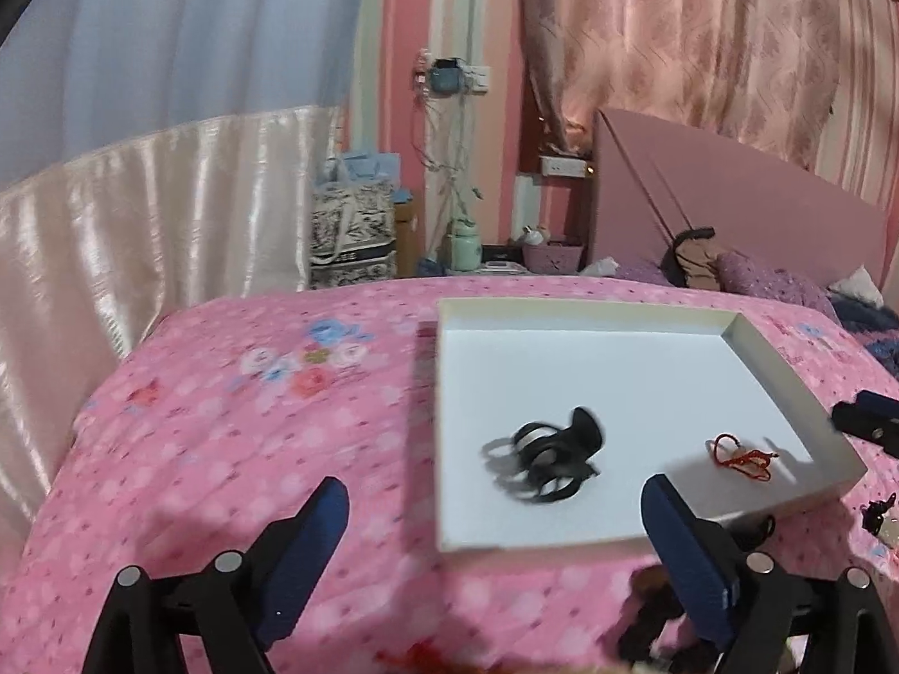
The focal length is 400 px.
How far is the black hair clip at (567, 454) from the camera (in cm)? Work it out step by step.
Actual size ≈ 5.1 cm
Opposite edges: (519, 470), (603, 443)
Size in pixels = √((603 − 519)² + (470 − 443)²) = 88 px
Depth = focal length × actual size / size in pixels = 400 × 5.1 / 88 = 23.2 cm
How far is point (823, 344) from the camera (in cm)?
40.6
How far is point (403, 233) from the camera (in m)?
0.98
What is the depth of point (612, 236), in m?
1.18
